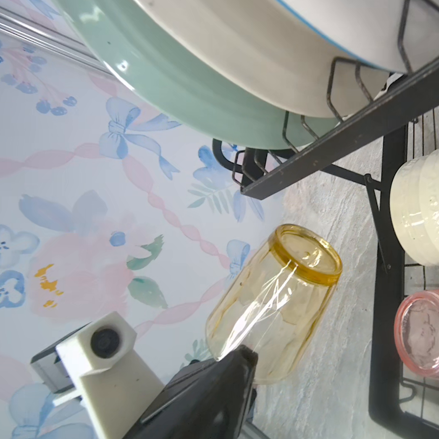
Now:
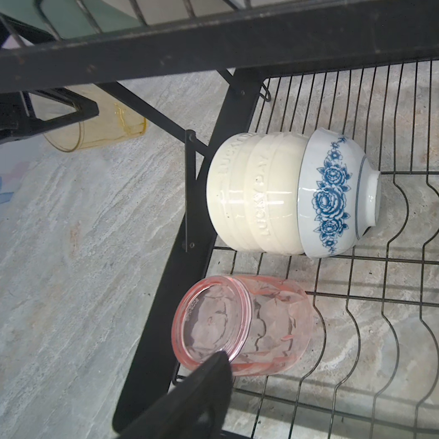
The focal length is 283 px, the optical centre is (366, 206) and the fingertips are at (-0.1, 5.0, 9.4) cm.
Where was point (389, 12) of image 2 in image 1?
out of view
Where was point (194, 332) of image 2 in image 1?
[410, 342]
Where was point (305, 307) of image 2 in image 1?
out of view
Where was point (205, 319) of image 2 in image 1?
[417, 330]
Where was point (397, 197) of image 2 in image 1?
out of view
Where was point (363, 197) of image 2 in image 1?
out of view
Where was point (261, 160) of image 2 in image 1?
[430, 181]
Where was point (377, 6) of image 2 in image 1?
out of view
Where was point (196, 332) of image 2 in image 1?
[412, 341]
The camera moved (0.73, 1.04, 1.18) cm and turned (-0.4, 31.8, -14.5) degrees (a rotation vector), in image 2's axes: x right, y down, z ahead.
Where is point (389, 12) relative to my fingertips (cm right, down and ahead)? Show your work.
Match in image 1: out of view, so can't triangulate
Depth ≈ 8.1 cm
Right of the camera ≈ 0.7 cm
Down from the camera ≈ -5.2 cm
From the fingertips = (right, down, depth) - fingertips = (0.7, -5.2, 8.1) - (-0.1, 5.0, 9.4) = (0.8, -10.2, -1.3) cm
Between the fingers? no
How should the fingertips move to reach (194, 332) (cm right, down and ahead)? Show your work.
Match in image 1: (410, 342)
Lens distortion: small, but non-square pixels can throw off triangulation
Depth ≈ 20.6 cm
Right of the camera ≈ -12.5 cm
Down from the camera ≈ 8.6 cm
From the fingertips = (right, down, depth) - fingertips = (-12.5, 8.6, 20.6) - (-0.1, 5.0, 9.4) = (-12.4, 3.6, 11.2) cm
Between the fingers? no
